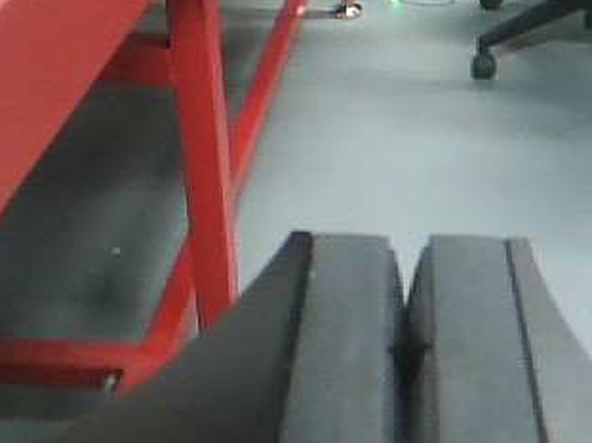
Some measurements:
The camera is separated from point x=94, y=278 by 153.9 cm.
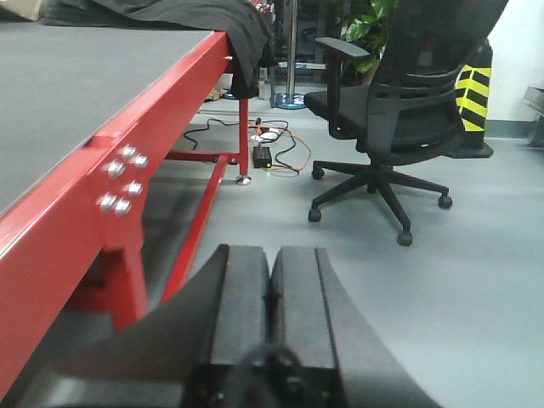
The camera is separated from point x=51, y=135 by 49.9 cm.
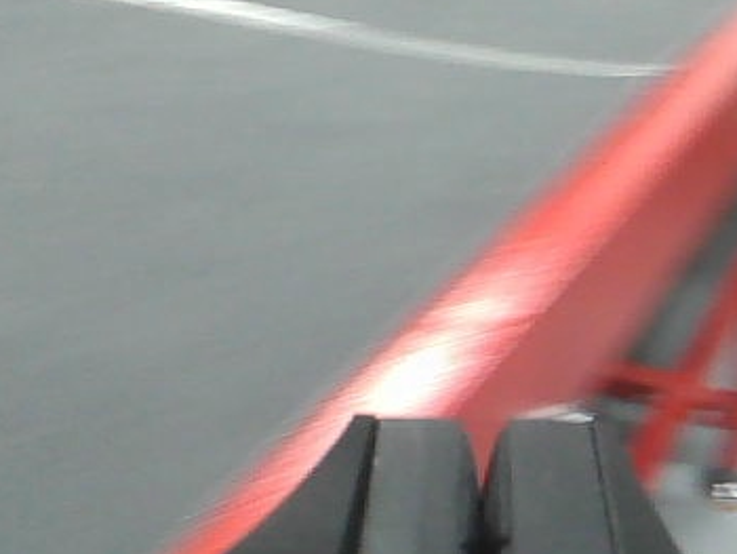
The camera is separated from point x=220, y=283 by 40.2 cm.
